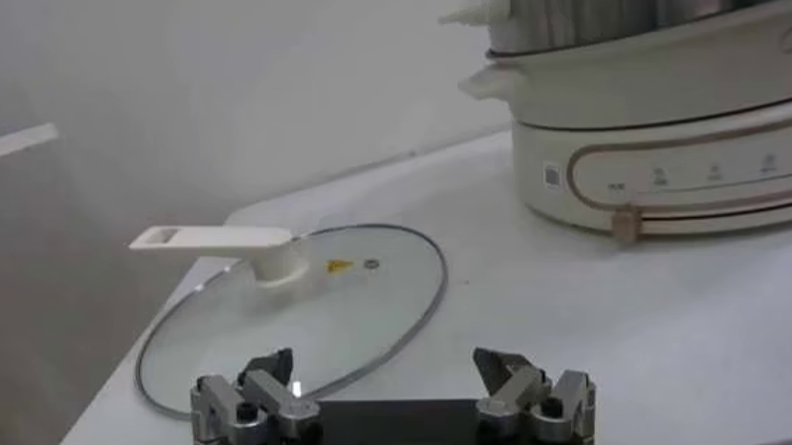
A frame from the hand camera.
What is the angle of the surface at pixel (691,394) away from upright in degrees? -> 90 deg.
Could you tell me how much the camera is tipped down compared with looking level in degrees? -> 22 deg.
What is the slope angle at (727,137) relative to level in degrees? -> 86 deg.
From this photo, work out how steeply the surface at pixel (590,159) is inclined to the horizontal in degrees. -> 87 deg.
